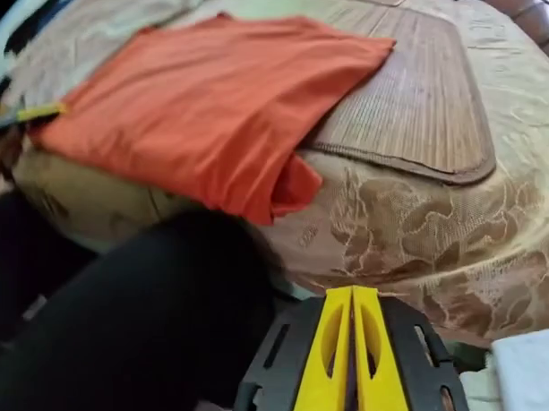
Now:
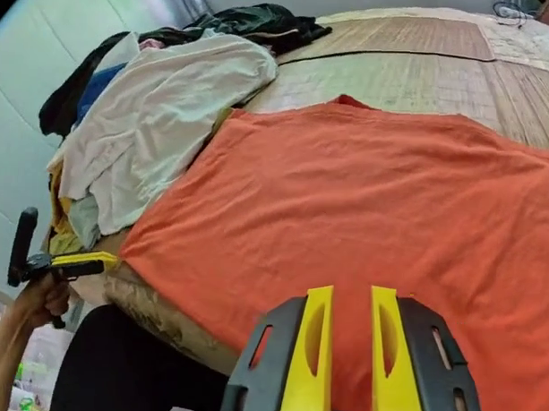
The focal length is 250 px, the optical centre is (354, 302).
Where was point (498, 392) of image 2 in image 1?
[208, 140]
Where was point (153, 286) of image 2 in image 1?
[43, 143]
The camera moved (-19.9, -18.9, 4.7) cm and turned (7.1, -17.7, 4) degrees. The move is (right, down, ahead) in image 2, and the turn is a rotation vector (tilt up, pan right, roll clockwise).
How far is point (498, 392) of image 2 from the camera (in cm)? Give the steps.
Same point in image 1: (208, 140)
Lens distortion: too large to triangulate
Estimated depth ≈ 18.0 cm
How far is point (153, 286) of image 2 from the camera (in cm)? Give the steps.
Same point in image 1: (43, 143)
Lens distortion: too large to triangulate
Estimated depth ≈ 29.4 cm
